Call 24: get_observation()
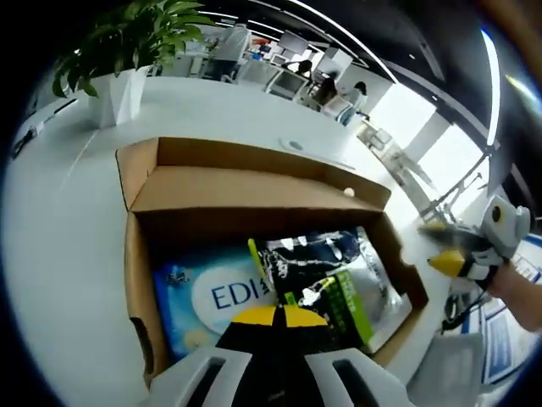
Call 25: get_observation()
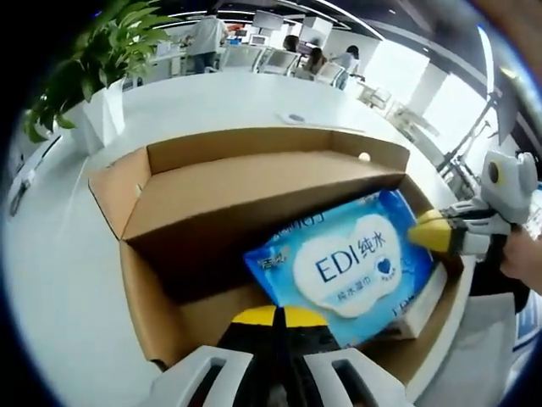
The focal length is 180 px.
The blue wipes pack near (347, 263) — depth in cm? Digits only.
12.9

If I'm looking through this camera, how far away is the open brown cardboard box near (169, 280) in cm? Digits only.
11.6

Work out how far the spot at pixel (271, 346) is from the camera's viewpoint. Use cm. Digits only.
6.6

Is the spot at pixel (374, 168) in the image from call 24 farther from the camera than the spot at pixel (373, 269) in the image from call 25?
yes

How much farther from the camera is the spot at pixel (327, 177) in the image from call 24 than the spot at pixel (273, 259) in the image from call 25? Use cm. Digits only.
21.0

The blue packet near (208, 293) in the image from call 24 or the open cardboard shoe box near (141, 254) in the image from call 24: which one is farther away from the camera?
blue packet

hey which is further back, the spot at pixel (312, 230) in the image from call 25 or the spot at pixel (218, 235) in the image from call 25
spot at pixel (312, 230) in the image from call 25

